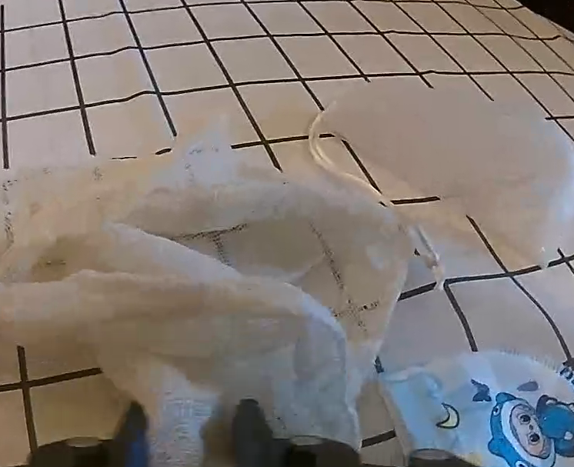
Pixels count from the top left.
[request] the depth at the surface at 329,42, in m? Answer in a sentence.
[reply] From where the picture was taken, the surface at 329,42 is about 0.324 meters away.
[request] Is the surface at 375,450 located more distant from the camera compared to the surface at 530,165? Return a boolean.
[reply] false
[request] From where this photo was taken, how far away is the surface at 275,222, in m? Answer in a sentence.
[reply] From the viewpoint of this photo, the surface at 275,222 is 0.196 meters away.
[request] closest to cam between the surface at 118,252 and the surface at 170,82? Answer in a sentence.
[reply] Weighing the surface at 118,252 against the surface at 170,82 for camera distance, the nearer is the surface at 118,252.
